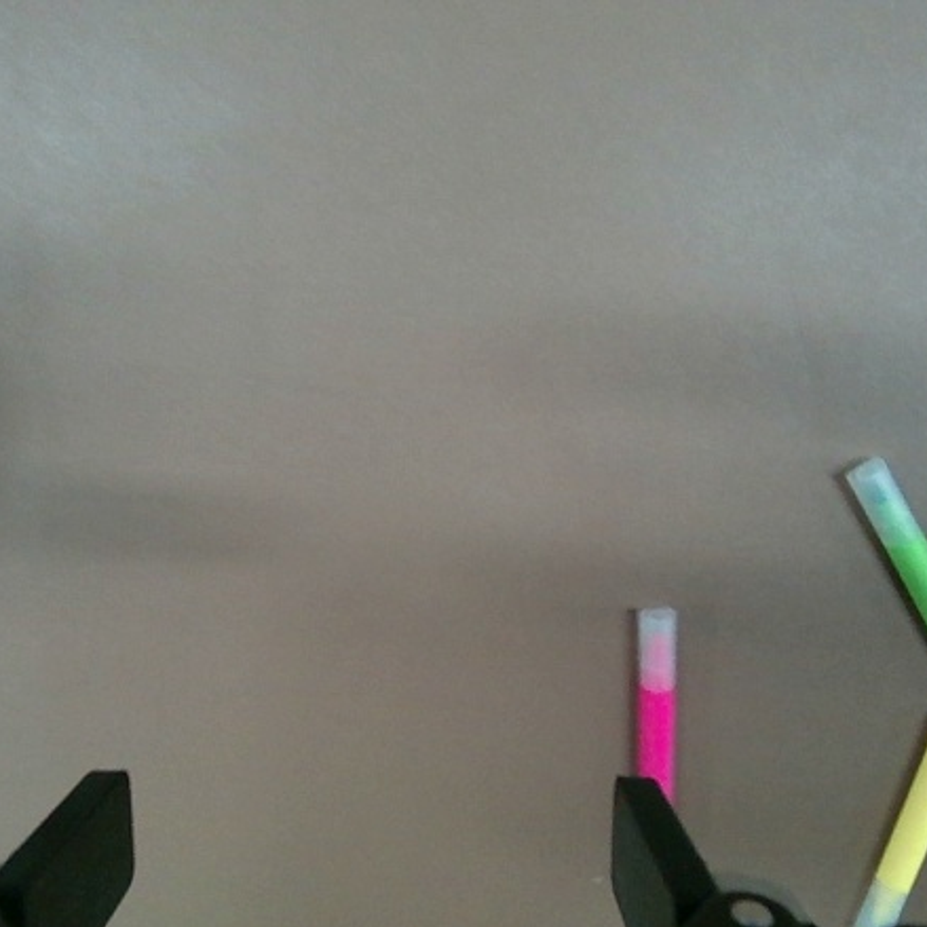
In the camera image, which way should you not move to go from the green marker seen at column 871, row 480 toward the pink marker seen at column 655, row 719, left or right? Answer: right
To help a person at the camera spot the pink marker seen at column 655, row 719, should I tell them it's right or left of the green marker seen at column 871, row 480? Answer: left
